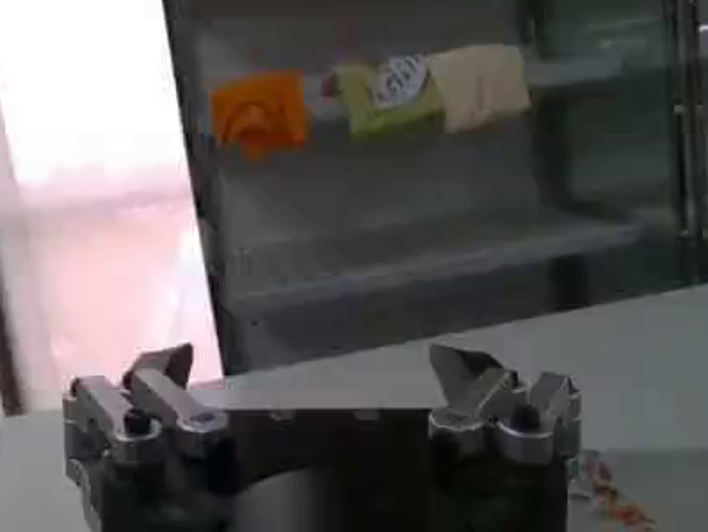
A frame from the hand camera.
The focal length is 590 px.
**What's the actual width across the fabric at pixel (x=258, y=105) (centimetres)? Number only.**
17.7

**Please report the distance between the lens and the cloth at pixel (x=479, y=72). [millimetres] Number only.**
1187

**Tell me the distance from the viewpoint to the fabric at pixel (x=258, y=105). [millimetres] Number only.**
1134

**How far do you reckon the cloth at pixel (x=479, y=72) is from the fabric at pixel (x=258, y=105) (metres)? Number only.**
0.455

